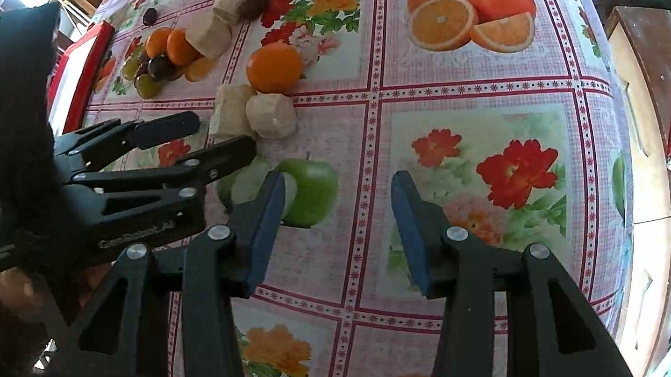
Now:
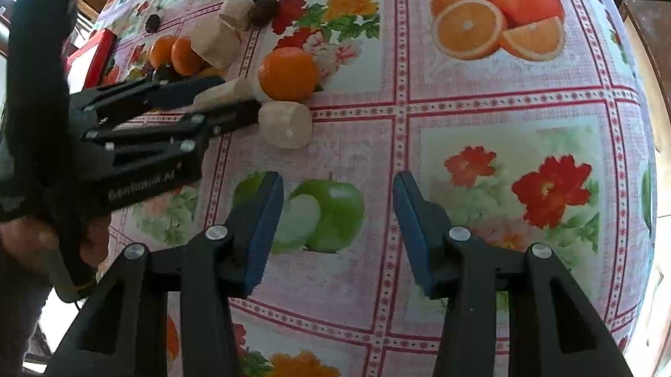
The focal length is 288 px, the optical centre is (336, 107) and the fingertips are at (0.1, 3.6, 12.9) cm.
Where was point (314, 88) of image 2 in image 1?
[297, 77]
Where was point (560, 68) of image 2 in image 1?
[528, 59]
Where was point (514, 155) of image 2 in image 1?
[480, 138]
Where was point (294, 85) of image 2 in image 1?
[279, 79]
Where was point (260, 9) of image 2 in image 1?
[250, 4]
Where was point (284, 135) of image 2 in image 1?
[270, 123]
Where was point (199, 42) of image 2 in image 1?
[193, 34]
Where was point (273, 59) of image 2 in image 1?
[260, 55]
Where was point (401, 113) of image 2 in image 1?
[374, 99]
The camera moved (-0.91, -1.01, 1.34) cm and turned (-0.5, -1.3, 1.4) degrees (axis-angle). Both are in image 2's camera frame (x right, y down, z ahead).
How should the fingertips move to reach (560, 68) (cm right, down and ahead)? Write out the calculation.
Match in image 1: (528, 59)
Lens distortion: too large to triangulate
Depth ≈ 12.1 cm
Right of the camera ≈ 12.2 cm
Down from the camera ≈ -2.1 cm
Offset = (right, down, depth) − fingertips = (12.2, -2.1, 12.1) − (0.1, 3.6, 12.9) = (12.1, -5.7, -0.8) cm
Between the fingers? no
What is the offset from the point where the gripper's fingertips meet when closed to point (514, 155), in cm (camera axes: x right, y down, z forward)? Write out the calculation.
Match in image 1: (480, 138)
Lens distortion: too large to triangulate
Depth ≈ 11.9 cm
Right of the camera ≈ 8.6 cm
Down from the camera ≈ 2.3 cm
Offset = (right, down, depth) − fingertips = (8.6, 2.3, 11.9) − (0.1, 3.6, 12.9) = (8.5, -1.3, -1.0) cm
Between the fingers? no
